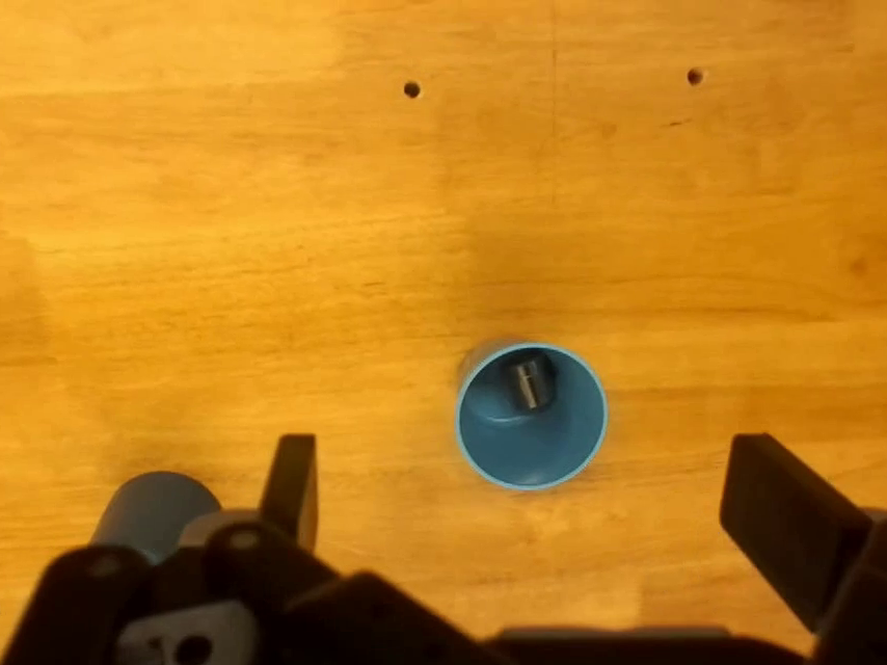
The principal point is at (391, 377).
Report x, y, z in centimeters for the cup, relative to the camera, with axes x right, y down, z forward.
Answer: (7.9, 4.2, 43.2)
